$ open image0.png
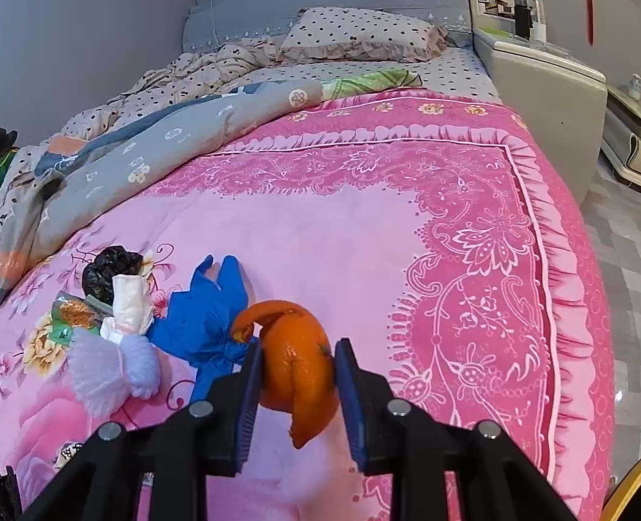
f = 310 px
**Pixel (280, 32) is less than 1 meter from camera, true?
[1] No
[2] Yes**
1

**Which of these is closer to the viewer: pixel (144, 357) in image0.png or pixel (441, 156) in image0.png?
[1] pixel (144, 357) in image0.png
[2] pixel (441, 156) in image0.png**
1

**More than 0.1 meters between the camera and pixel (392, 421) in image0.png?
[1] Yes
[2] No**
2

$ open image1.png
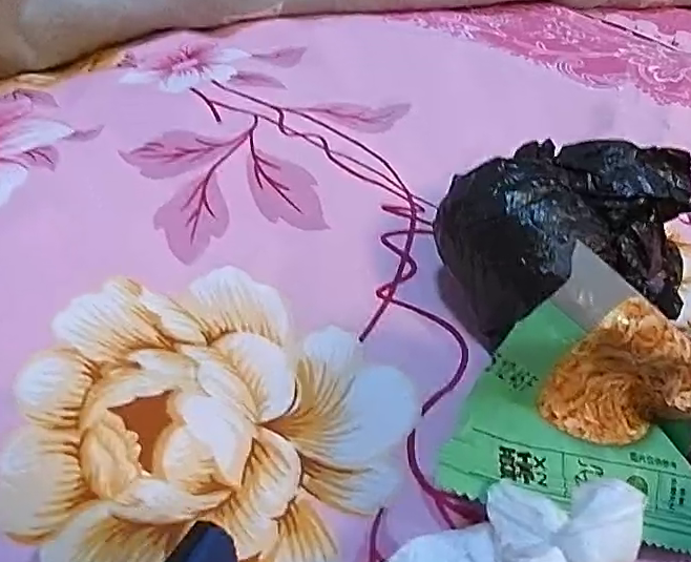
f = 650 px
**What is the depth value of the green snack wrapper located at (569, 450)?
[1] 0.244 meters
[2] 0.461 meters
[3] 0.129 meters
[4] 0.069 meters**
3

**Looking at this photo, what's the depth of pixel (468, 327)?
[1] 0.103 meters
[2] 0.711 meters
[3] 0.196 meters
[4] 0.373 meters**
3

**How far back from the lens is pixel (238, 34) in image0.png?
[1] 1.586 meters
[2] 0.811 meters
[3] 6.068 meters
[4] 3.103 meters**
1

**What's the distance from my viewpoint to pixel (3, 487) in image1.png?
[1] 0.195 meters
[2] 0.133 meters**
2

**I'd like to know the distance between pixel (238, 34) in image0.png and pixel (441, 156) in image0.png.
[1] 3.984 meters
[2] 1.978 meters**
2

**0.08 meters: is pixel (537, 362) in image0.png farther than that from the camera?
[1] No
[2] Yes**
2

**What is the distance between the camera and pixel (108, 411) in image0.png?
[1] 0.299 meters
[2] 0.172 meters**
2

